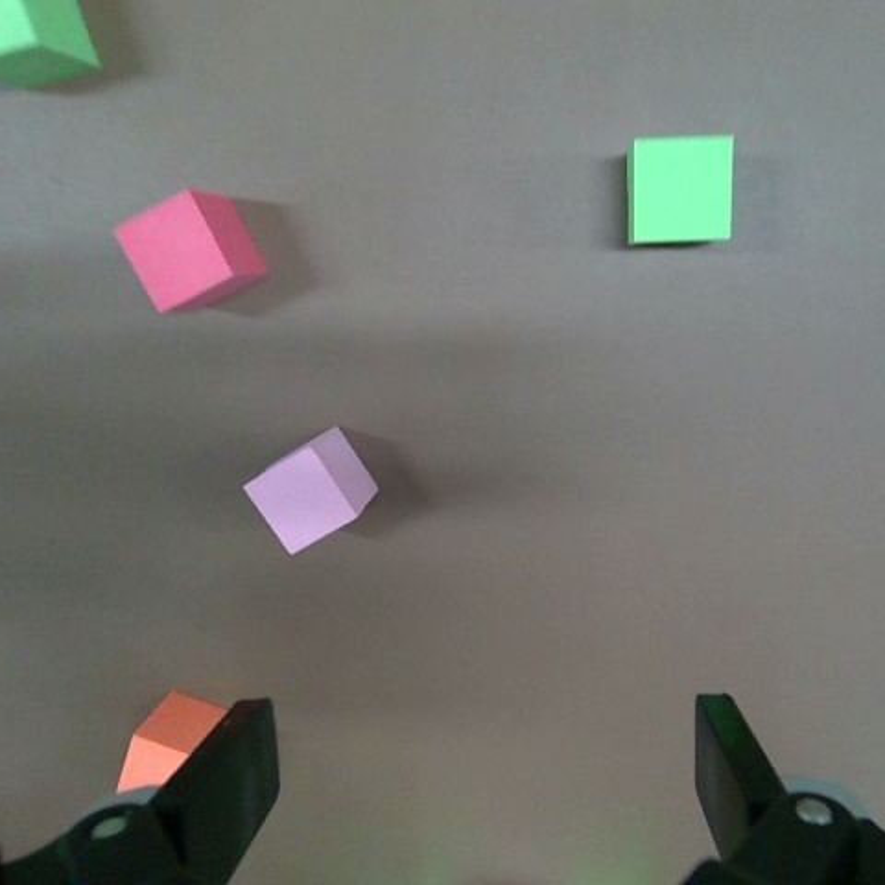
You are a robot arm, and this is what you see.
### if the hand moves 0.1 m straight ahead, does it still fall short of the green block at 681,176
Return a boolean.
true

### how much to move the arm left or right and up or down so it lines up with the pink block at 192,253
[m]
left: 0.210 m, up: 0.149 m

### What's the camera depth reading for the pink block at 192,253 in m?
0.463 m

### Need to know: does aligning with the green block at 681,176 require a leftward move of the jaws? Return a boolean.
false

